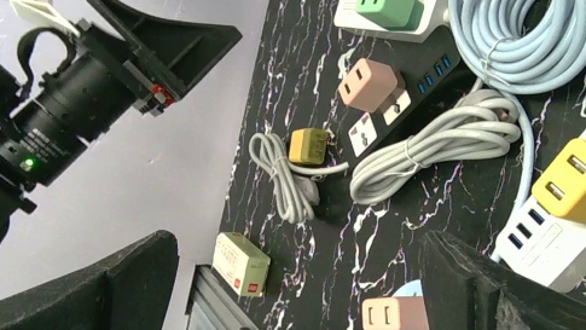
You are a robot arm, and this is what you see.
Suppose the white power strip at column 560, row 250 stays put and the gripper edges right from the camera's view. Does the gap between them shrink? yes
If the gripper must move toward the white power strip, should it shift right or left in the camera image? right
